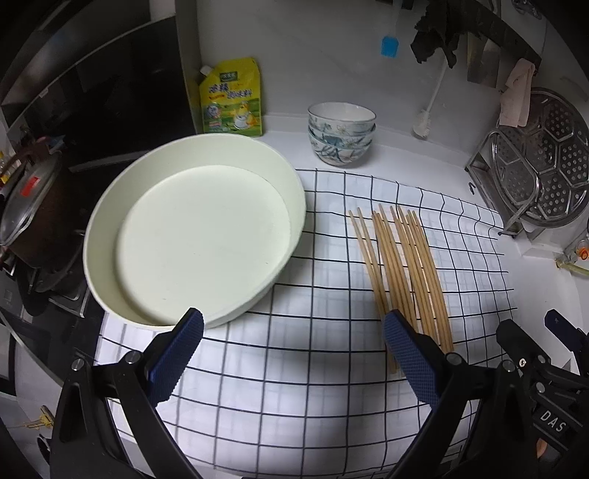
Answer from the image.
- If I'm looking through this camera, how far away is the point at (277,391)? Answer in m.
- around 0.205 m
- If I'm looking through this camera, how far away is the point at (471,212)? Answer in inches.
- around 13.0 in
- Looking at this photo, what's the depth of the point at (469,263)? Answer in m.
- around 0.304 m
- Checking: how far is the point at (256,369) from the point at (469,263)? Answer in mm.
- around 372 mm
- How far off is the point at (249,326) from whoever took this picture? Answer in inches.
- around 9.5 in
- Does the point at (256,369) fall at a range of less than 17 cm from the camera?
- nope
